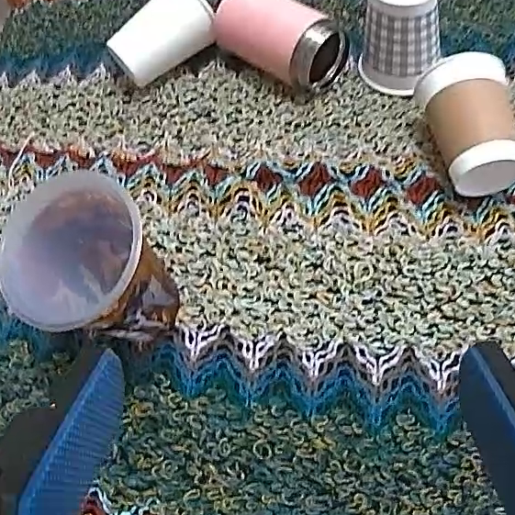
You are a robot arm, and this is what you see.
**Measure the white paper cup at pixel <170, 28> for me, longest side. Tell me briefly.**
around 9.2 centimeters

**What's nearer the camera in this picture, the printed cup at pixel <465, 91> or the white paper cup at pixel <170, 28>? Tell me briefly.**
The printed cup is closer.

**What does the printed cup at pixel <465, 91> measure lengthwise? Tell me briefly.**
around 10.0 centimeters

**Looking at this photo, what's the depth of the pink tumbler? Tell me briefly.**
43.9 centimeters from the camera.

